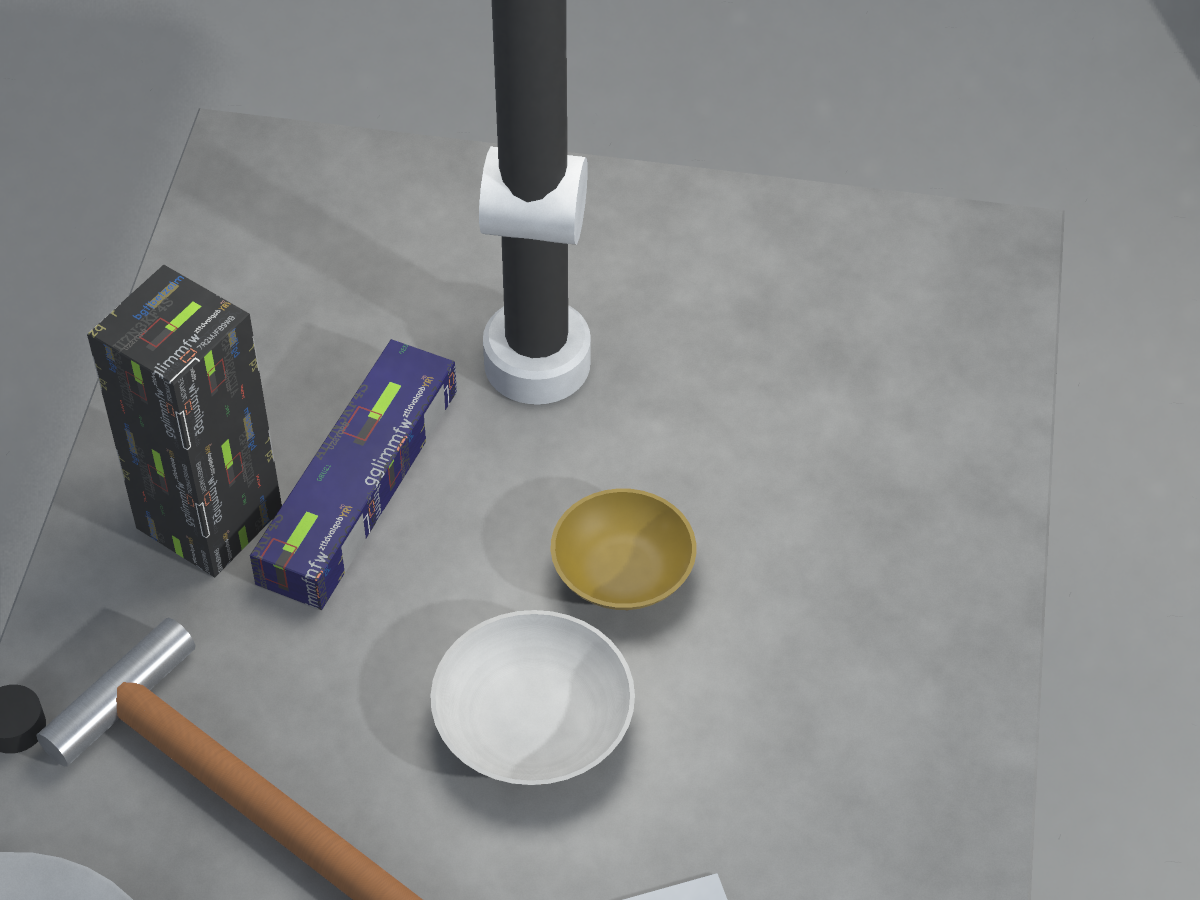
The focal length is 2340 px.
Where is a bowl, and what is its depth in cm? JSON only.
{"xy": [623, 548], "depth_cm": 154.0}
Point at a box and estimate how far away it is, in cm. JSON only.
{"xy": [354, 475], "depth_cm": 153.6}
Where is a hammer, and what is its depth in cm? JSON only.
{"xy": [208, 761], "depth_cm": 141.5}
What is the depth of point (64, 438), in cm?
253.4
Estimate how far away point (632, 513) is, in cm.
154.5
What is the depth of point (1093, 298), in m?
2.670
